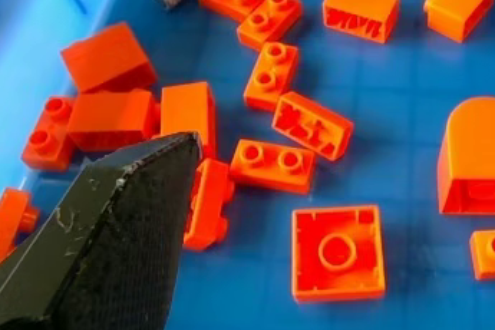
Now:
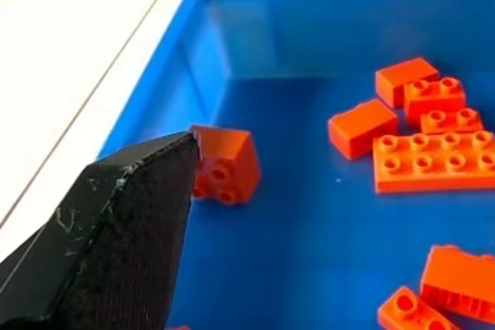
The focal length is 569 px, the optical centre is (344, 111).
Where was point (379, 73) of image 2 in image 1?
out of view
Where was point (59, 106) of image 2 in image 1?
out of view
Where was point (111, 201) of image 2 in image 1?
on the gripper
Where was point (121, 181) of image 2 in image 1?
on the gripper
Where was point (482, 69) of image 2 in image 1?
out of view
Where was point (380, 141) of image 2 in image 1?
out of view
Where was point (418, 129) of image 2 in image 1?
out of view
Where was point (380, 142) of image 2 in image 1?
out of view
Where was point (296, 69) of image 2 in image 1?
out of view
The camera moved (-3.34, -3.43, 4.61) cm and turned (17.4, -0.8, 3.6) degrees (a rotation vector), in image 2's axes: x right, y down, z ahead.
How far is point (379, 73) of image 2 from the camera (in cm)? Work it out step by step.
In image 1: out of view, so can't triangulate
Estimated depth ~ 31.7 cm
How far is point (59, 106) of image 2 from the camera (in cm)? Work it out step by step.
In image 1: out of view, so can't triangulate
Estimated depth ~ 34.2 cm
